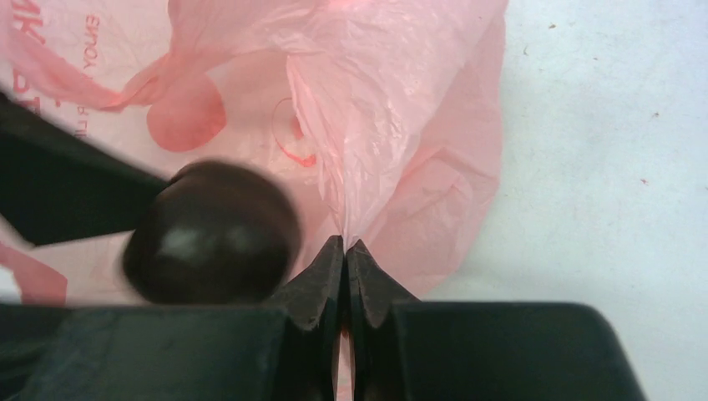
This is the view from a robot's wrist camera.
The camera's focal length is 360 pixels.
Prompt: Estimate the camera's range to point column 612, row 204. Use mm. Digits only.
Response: 282

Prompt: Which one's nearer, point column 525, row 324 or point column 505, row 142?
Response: point column 525, row 324

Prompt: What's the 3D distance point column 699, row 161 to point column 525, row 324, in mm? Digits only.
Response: 356

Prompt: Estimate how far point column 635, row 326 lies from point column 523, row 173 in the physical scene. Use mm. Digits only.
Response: 145

